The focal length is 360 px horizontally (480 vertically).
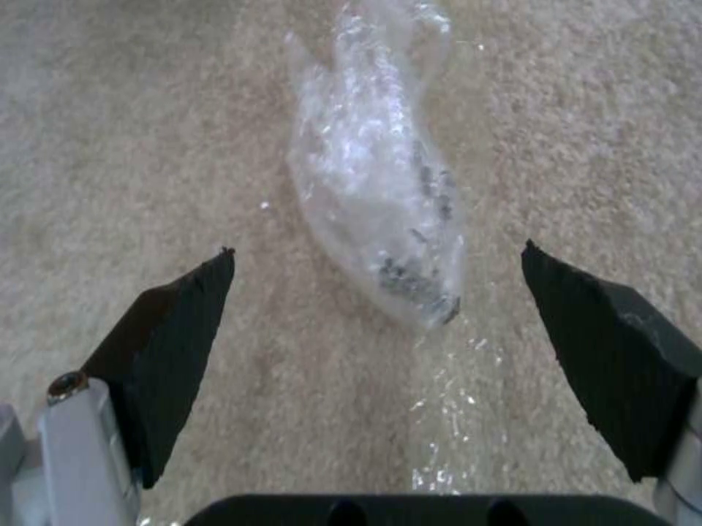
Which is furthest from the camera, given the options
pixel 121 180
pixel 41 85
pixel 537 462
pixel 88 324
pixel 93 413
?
pixel 41 85

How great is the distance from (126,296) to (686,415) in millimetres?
220

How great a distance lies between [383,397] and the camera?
0.523 ft

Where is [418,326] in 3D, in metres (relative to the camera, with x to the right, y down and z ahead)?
(0.032, 0.022, 0.170)

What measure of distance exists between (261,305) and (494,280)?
4.62 inches

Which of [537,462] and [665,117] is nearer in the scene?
[537,462]

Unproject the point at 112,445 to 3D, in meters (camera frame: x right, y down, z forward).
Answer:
(-0.044, 0.025, 0.066)

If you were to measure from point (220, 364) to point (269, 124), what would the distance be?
12.1cm

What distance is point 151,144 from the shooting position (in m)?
0.23

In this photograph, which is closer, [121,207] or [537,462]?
[537,462]

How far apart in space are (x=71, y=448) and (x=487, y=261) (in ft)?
0.56

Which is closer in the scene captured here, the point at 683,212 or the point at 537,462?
the point at 537,462

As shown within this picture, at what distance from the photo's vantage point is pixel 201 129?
0.23 m

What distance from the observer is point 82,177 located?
0.22 meters

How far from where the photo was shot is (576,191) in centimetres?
19.5

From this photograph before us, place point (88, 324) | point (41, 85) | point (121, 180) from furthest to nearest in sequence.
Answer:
point (41, 85) > point (121, 180) > point (88, 324)

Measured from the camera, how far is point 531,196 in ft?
0.64

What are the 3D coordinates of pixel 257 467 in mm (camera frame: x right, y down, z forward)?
(-40, 65, 150)

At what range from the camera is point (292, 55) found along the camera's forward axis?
0.838 ft

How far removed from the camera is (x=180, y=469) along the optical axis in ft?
0.50

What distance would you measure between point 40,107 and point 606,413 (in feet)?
1.14

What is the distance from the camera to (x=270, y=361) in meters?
0.17

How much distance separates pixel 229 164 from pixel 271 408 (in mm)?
119
